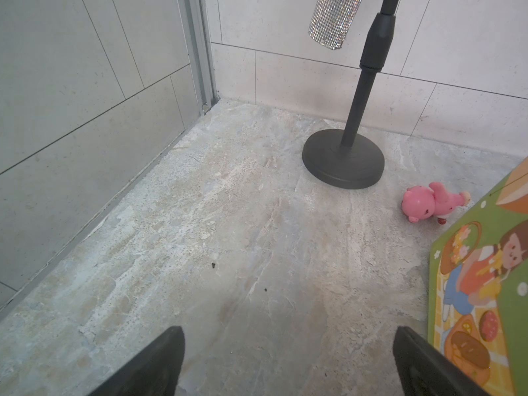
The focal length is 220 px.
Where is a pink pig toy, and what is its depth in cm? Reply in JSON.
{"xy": [425, 202], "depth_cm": 23.1}
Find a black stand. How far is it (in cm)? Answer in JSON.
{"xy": [344, 158], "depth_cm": 28.6}
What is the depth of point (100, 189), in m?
0.265
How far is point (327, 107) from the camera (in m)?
0.404
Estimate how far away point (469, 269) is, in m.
0.149
